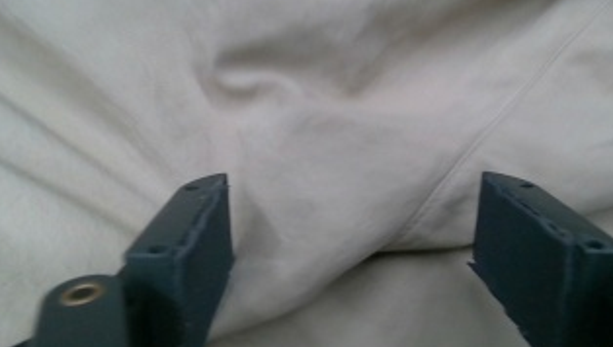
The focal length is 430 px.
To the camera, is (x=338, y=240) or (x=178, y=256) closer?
(x=178, y=256)

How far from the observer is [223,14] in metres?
0.17

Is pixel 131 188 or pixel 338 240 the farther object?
pixel 131 188

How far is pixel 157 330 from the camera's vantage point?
0.230ft

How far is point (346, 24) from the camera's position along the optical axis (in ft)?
0.52

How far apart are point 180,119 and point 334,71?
60 millimetres

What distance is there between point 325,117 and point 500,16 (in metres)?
0.08

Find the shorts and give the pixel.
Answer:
[297, 96]

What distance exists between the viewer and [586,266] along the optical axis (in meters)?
0.07

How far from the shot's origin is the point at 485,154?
0.13 m

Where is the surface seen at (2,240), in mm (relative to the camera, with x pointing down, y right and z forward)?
(23, -102, 145)

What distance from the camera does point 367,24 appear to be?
0.515 feet

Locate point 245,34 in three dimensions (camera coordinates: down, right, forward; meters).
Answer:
(-0.053, -0.023, 0.163)

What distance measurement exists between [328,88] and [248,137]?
0.04 m

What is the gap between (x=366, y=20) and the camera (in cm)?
15.7

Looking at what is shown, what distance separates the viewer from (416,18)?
160 millimetres

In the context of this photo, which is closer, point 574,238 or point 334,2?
point 574,238
